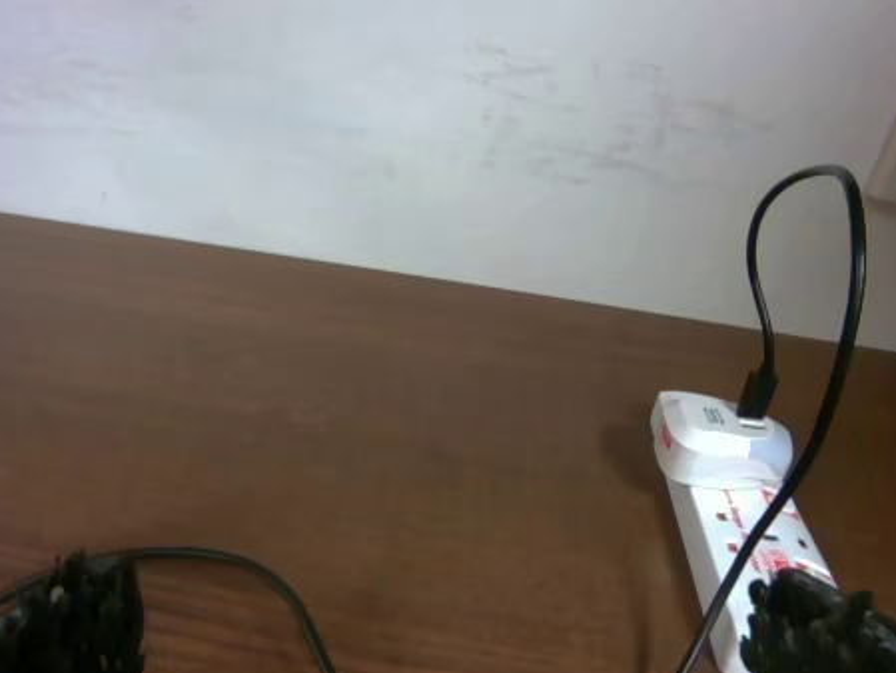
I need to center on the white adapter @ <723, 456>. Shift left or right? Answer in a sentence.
The lateral correction needed for the white adapter @ <723, 456> is to the right.
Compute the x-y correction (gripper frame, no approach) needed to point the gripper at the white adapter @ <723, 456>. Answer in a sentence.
The sideways and vertical offset from the gripper's axis to the white adapter @ <723, 456> is 141mm to the right and 121mm down.
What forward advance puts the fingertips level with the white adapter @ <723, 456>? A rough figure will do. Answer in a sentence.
The remaining forward travel before the fingers are even with the white adapter @ <723, 456> is 222mm.
